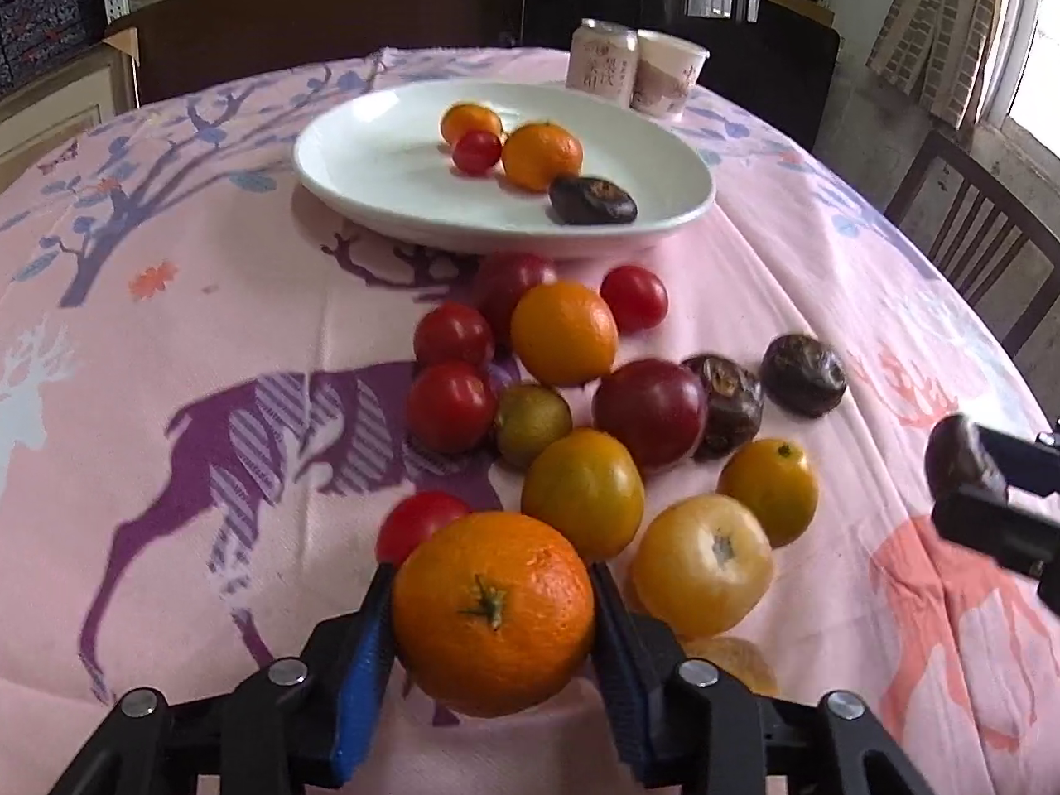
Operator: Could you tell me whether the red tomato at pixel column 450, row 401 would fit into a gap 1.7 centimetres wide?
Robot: No.
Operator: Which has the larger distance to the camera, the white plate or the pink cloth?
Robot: The white plate.
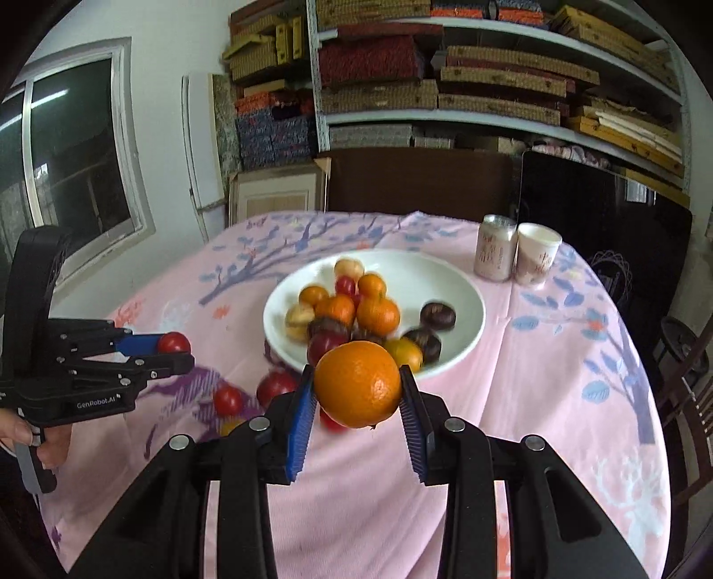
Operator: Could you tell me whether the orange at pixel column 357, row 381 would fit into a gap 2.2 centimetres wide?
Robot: No.
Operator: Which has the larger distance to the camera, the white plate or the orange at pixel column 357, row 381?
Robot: The white plate.
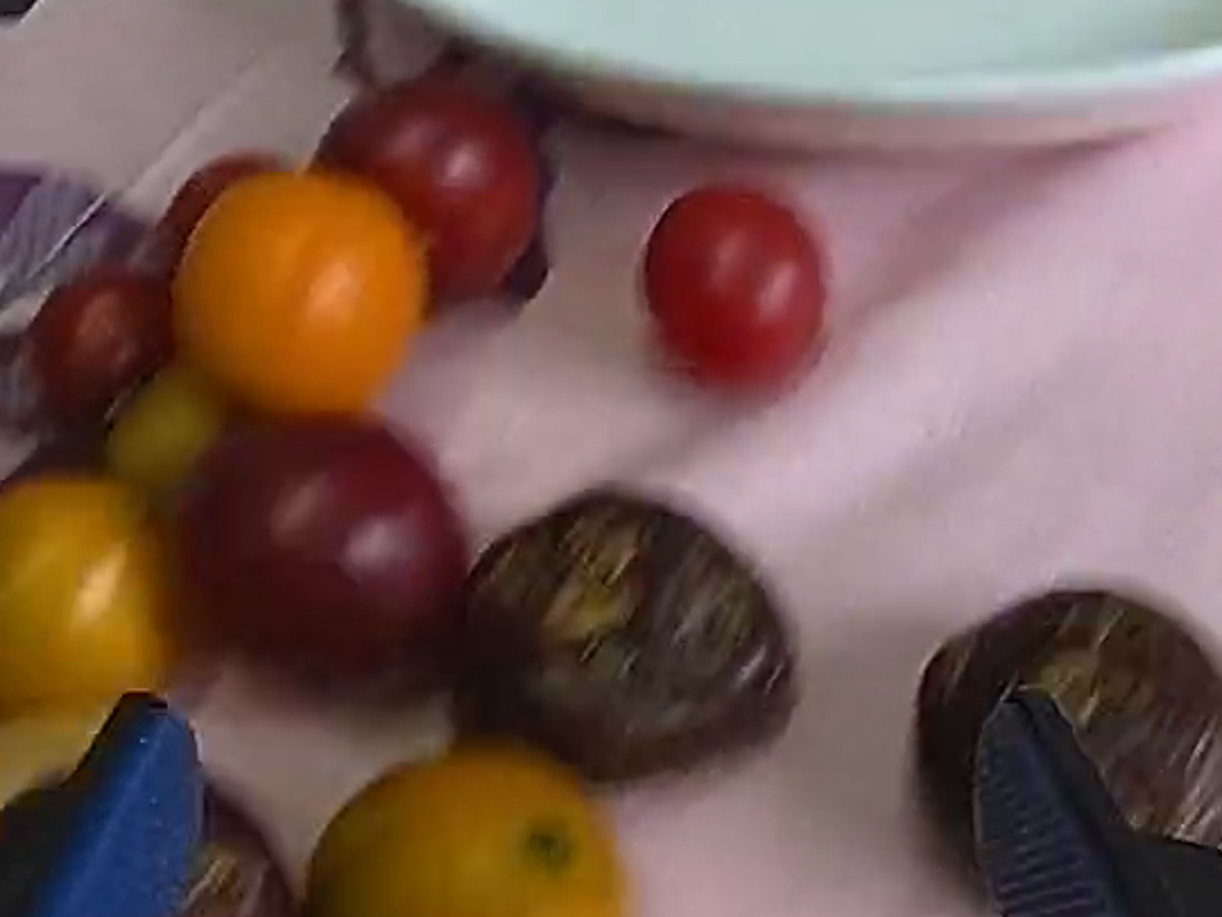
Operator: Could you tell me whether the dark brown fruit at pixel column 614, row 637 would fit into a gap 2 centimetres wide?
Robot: No.
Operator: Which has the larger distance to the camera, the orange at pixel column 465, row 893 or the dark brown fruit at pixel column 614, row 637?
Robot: The dark brown fruit.
